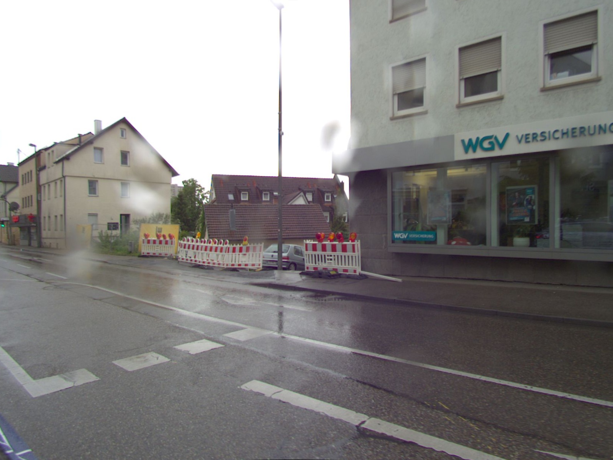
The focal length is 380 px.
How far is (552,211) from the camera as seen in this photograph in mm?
8779

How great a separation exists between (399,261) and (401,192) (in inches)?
78.2

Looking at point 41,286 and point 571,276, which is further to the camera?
point 41,286

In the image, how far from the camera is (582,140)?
812 cm

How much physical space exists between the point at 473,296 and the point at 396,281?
76.2 inches

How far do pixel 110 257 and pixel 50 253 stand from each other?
35.1 ft

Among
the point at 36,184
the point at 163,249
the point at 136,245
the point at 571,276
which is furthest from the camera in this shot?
the point at 36,184

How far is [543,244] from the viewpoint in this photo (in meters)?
9.03

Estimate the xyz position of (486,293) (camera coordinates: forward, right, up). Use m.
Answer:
(9.03, 4.19, -1.44)

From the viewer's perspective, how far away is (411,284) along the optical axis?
1032 centimetres

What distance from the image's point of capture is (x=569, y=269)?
348 inches

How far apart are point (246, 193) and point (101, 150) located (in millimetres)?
18642

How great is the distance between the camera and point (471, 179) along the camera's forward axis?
60.6 feet

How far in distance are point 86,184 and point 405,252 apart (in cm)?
3143

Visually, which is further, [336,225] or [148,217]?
[336,225]

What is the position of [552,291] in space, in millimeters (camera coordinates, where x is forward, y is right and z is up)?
(8560, 5390, -1305)

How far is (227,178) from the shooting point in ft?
168

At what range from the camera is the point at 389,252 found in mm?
11424

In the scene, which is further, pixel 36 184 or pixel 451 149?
pixel 36 184

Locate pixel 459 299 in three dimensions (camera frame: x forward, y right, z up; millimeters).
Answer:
(10131, 4008, -1754)

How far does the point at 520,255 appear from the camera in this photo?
910 cm

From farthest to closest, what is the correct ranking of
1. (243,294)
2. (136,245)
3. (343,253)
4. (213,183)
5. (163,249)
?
(213,183) → (136,245) → (163,249) → (243,294) → (343,253)

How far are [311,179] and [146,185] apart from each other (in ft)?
83.3
